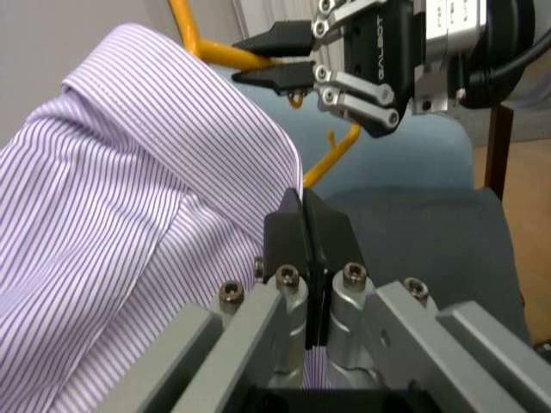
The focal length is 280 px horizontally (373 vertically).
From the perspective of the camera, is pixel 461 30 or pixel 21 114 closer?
pixel 461 30

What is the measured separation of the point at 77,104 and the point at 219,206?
2.97 inches

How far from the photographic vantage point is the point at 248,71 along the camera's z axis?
0.200 m

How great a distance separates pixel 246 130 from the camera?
143 millimetres

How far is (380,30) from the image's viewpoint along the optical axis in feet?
0.627

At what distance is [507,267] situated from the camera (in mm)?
450

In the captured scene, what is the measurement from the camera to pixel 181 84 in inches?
5.28

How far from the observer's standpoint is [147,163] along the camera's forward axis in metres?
0.137

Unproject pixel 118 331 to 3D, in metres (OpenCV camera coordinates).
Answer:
(-0.071, 0.043, 0.128)

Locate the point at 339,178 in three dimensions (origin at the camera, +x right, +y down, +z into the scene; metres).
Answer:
(0.152, -0.050, 0.634)

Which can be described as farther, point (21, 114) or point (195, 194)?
point (21, 114)

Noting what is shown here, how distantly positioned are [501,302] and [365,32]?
41.6 cm

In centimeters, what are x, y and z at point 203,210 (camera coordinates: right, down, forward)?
(-3.6, 0.1, 14.4)

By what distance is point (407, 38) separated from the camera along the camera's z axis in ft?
0.601

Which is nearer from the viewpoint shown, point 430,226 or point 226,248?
point 226,248

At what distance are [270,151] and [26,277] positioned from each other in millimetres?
121

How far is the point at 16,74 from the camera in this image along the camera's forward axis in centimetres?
46.2

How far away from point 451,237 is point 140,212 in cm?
53.7

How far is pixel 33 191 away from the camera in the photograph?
0.416ft

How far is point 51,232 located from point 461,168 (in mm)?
617

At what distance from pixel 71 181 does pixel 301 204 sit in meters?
0.110
